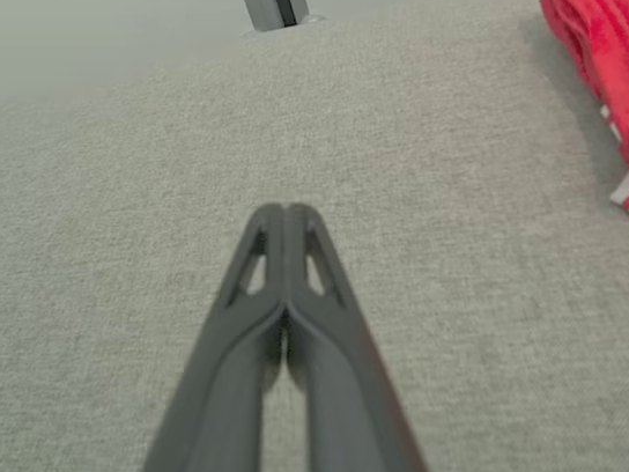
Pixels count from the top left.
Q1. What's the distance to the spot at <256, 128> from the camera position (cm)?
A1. ~27.3 cm

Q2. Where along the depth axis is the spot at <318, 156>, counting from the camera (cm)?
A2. ~24.1 cm

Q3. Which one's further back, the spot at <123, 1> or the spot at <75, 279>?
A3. the spot at <123, 1>

